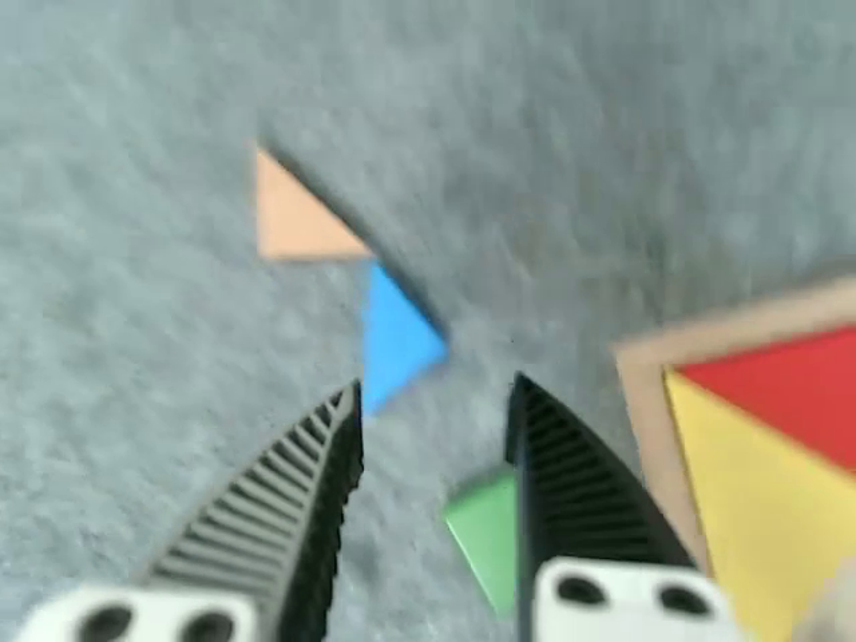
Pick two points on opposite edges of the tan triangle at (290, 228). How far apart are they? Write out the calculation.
Physical size ≈ 2.4 cm
Edges: (265, 256), (318, 199)
Size in the image = sqrt((318 - 265)^2 + (256 - 199)^2) = 78 px
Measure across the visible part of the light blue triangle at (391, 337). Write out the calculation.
Physical size ≈ 2.3 cm
Edges: (364, 337), (443, 339)
Size in the image = sqrt((443 - 364)^2 + (339 - 337)^2) = 79 px
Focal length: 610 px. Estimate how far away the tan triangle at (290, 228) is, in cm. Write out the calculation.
Depth = focal length * physical size / size in the image = 610 * 2.4 / 78 = 18.8 cm
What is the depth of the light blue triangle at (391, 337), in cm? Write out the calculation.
Depth = focal length * physical size / size in the image = 610 * 2.3 / 79 = 17.8 cm
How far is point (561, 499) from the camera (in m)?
0.091
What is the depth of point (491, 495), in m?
0.172
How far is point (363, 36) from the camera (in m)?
0.182
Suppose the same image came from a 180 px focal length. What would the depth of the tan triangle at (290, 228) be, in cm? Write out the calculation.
Depth = focal length * physical size / size in the image = 180 * 2.4 / 78 = 5.5 cm
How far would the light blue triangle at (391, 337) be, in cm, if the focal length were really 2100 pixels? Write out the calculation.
Depth = focal length * physical size / size in the image = 2100 * 2.3 / 79 = 61.1 cm
